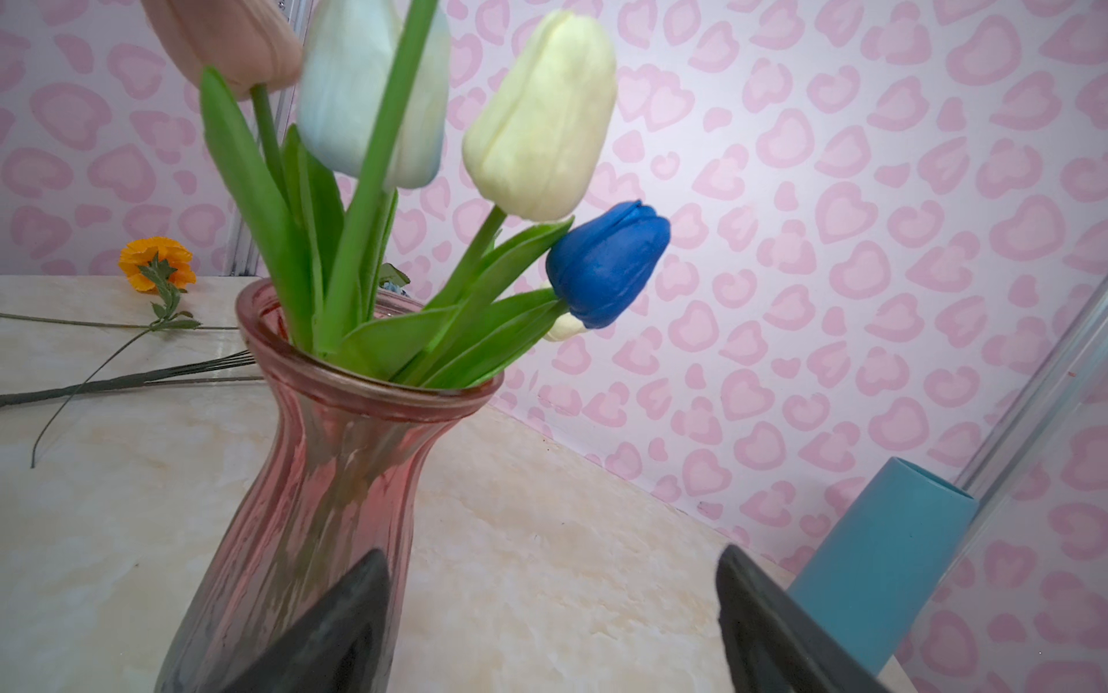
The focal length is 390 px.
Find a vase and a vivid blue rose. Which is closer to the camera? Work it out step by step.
Vase: pixel (867, 581), depth ≈ 39.8 cm
Vivid blue rose: pixel (602, 263), depth ≈ 12.8 cm
Comparison: 12.8 < 39.8
Answer: vivid blue rose
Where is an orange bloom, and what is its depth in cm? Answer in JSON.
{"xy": [140, 251], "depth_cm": 49.2}
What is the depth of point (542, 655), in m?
0.298
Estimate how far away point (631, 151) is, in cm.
57.5
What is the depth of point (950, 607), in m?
0.503
